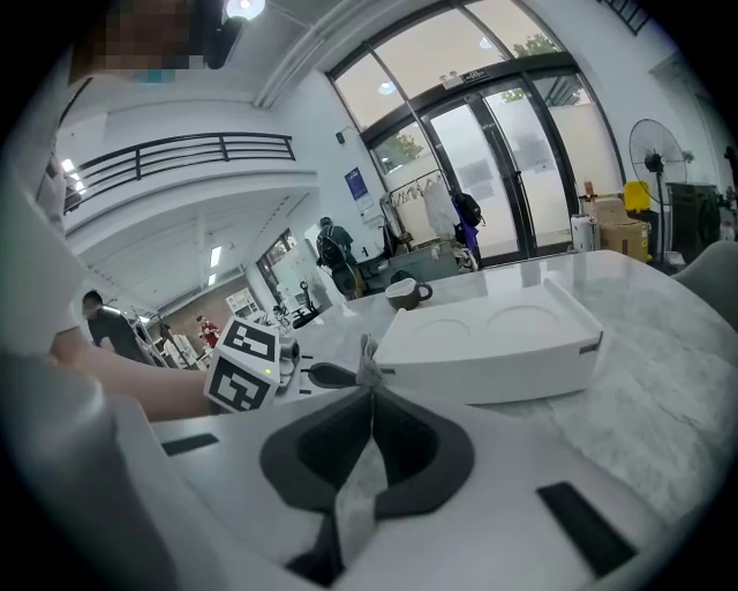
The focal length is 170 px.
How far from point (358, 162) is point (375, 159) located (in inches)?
13.58

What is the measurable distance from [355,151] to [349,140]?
0.228 meters

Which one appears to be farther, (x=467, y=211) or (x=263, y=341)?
(x=467, y=211)

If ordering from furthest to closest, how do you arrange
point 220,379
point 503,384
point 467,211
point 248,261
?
point 248,261 > point 467,211 > point 503,384 > point 220,379

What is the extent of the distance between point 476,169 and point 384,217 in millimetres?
1461

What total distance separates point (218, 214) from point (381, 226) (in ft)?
9.107

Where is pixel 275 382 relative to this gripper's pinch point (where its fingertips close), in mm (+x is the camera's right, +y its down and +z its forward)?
(-77, 17, 25)

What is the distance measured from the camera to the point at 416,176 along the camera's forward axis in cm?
222.6

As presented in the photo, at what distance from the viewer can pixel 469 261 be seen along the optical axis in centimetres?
201.1

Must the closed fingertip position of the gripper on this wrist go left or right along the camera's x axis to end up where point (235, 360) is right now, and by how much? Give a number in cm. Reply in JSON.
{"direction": "left", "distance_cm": 10.9}

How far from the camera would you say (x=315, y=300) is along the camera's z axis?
3.810 m

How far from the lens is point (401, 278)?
6.813 ft

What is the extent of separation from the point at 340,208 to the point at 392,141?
136.5cm

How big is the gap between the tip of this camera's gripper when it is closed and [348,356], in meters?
0.292

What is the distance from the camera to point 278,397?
0.149 m

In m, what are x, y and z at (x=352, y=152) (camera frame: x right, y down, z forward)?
(-0.306, -2.255, 2.183)

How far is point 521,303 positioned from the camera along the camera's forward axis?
18.7 centimetres

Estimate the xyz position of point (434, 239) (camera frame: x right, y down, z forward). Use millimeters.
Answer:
(940, -934, 2494)

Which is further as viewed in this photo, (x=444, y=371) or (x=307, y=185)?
(x=307, y=185)

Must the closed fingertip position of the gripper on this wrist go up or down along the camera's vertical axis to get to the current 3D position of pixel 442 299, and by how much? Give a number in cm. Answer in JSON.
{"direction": "up", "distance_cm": 5.7}

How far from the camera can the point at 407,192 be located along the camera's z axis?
218.0 cm

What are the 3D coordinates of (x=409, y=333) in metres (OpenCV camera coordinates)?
(0.052, 0.044, 0.235)

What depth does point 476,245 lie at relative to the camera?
7.188 ft

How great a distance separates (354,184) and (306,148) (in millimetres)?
1312

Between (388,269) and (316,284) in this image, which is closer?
(388,269)

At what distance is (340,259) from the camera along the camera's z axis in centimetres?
232.7

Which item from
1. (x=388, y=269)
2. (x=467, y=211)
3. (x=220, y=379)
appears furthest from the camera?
(x=388, y=269)
